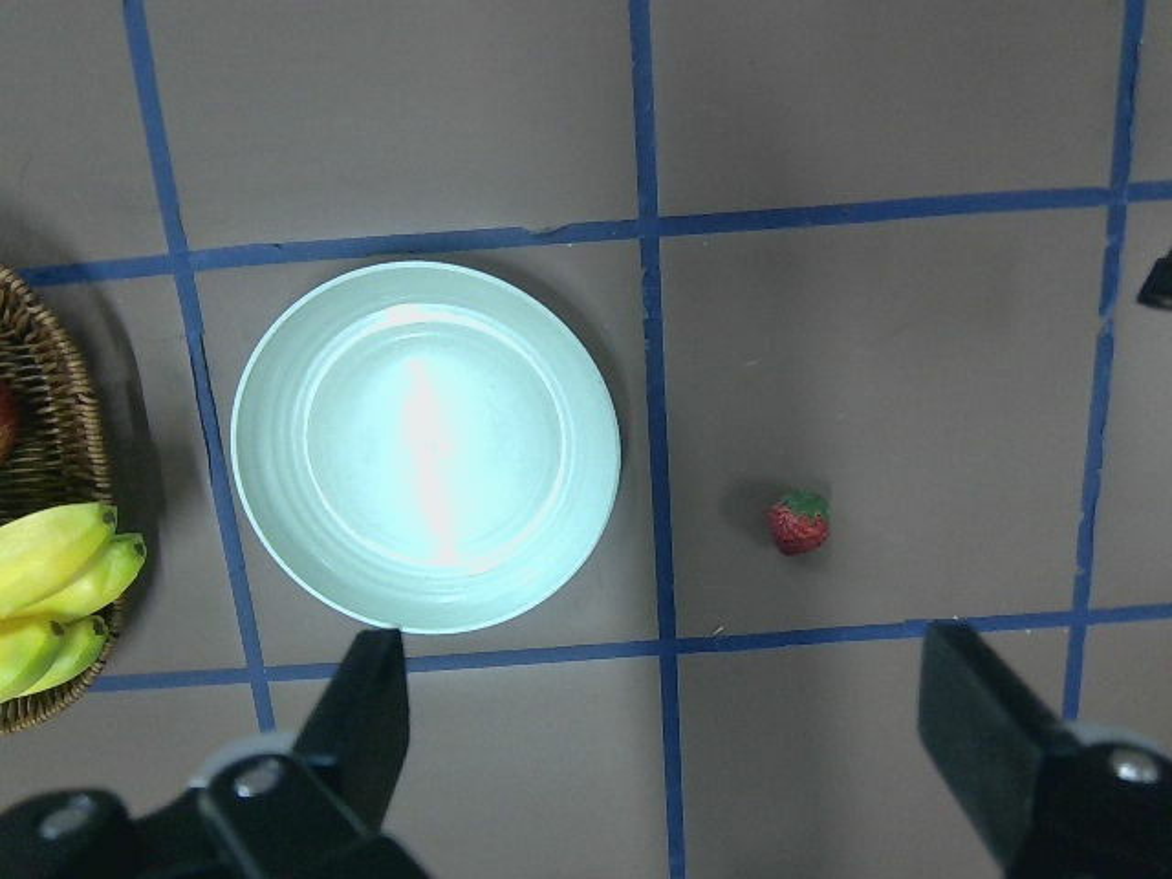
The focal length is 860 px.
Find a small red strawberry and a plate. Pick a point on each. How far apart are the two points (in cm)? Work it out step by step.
Small red strawberry: at (799, 517), depth ~ 45.0 cm
Plate: at (425, 429), depth ~ 45.2 cm
Offset in the image plane ~ 20.2 cm
Depth offset = 45.2 - 45.0 = 0.2 cm
Total distance = sqrt(offset in the image plane**2 + depth offset**2) = sqrt(20.2**2 + 0.2**2) = 20.2 cm
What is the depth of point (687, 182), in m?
0.428
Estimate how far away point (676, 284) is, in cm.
44.1
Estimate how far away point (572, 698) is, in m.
0.505
